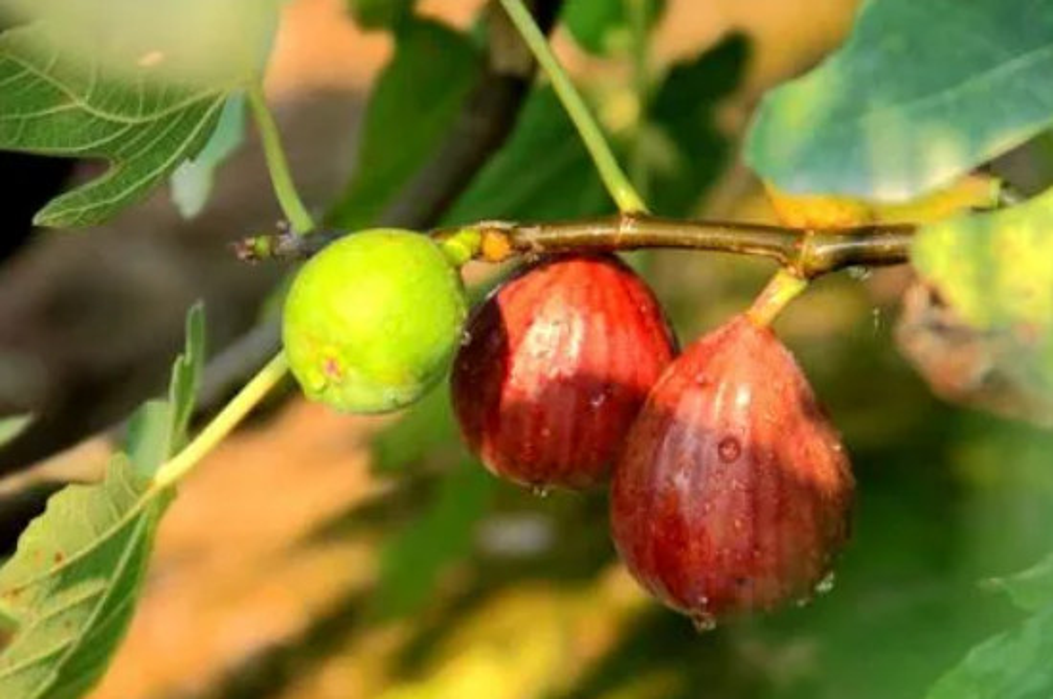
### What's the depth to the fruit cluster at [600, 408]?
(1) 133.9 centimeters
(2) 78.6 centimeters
(2) 78.6 centimeters

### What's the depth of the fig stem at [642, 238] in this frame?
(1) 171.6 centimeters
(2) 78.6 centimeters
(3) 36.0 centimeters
(2) 78.6 centimeters

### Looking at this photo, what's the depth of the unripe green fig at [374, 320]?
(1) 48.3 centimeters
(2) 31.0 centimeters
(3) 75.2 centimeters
(3) 75.2 centimeters

